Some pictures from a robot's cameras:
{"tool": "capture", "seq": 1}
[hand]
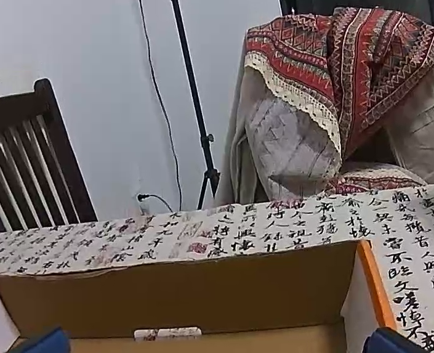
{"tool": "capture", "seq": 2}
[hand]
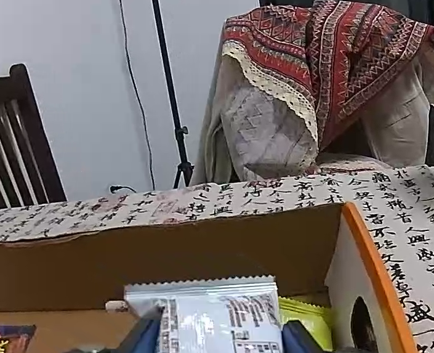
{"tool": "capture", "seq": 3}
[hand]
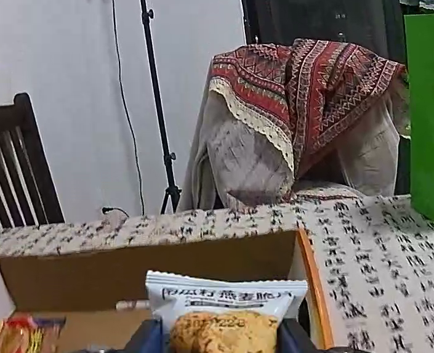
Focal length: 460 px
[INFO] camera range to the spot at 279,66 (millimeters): 1193
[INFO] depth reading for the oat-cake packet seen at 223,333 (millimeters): 124
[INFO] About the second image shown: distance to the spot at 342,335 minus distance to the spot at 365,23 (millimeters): -713
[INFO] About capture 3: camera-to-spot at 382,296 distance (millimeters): 405
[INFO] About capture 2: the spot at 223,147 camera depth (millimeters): 1166
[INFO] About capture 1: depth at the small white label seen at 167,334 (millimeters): 358
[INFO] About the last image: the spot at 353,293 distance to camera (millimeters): 419
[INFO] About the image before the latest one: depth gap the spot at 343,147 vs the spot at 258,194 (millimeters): 574
